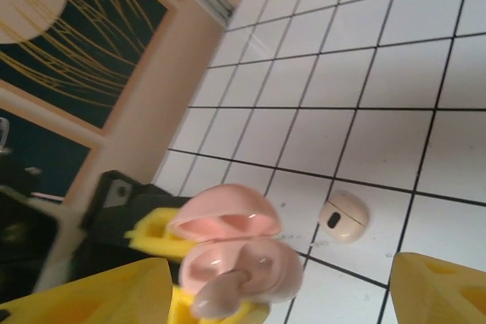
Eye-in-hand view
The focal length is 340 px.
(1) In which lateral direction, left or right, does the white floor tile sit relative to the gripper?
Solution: right
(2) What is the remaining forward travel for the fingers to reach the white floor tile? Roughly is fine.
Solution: 29 cm
